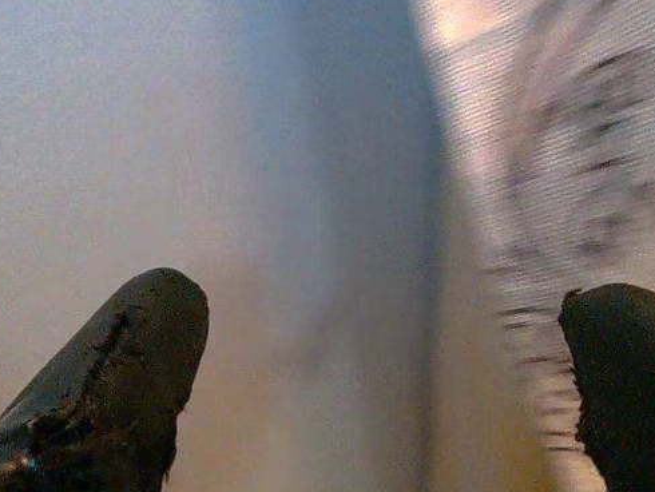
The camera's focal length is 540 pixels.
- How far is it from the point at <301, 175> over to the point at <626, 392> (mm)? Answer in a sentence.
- I'd say 241 mm.
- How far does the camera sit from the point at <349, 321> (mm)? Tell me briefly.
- Close to 367 mm.
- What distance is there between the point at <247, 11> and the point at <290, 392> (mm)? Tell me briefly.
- About 255 mm.
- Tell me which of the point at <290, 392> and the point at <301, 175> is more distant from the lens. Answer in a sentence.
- The farther one is the point at <290, 392>.
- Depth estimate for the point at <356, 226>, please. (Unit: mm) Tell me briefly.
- Roughly 329 mm from the viewpoint.
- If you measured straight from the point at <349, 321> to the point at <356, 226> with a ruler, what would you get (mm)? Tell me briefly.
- About 73 mm.
